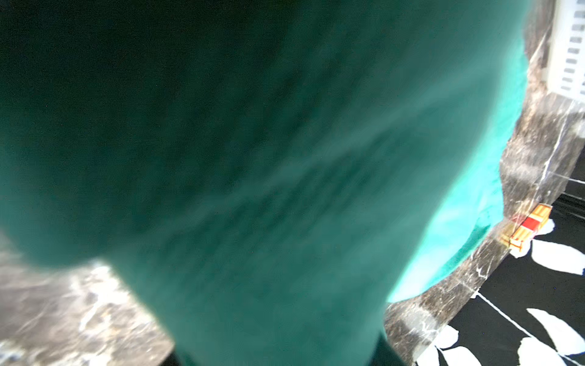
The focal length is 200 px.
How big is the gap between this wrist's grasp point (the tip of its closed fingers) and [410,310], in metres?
0.33

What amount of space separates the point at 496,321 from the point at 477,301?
4.4 cm

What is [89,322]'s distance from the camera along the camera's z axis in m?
0.10

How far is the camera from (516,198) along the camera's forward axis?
0.35m

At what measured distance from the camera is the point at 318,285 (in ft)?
0.30

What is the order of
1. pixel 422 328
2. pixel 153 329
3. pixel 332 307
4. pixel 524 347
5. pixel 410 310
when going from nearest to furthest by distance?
1. pixel 332 307
2. pixel 153 329
3. pixel 410 310
4. pixel 422 328
5. pixel 524 347

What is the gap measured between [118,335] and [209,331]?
6.9 centimetres

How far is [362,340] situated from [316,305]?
2.1 cm

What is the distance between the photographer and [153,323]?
111 millimetres

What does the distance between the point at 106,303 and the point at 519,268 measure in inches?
31.07

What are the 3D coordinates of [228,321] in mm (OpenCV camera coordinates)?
(-21, 47, 73)

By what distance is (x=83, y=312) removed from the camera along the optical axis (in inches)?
3.62

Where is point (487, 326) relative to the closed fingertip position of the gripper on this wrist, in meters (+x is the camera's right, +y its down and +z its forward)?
(0.487, 0.286, 0.404)

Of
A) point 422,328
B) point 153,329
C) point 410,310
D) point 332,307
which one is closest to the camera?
point 332,307

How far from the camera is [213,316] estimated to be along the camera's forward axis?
0.08 m

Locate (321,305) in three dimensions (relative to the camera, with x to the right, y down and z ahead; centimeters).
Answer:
(1.3, 4.8, 8.3)

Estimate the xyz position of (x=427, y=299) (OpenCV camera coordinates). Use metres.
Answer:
(0.235, 0.190, 0.345)

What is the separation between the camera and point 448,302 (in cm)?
42.2

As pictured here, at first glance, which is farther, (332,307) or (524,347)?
(524,347)

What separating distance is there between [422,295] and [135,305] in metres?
0.38

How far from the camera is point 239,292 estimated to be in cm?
8.2

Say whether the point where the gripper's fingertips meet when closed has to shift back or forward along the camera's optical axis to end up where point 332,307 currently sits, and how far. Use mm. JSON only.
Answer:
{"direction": "back", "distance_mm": 18}

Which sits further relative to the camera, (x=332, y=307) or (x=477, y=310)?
(x=477, y=310)

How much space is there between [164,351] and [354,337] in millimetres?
120

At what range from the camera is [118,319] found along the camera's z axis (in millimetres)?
101

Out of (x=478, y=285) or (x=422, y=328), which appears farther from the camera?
(x=478, y=285)

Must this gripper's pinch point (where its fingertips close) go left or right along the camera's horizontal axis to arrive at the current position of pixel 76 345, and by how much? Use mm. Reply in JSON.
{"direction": "left", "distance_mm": 100}
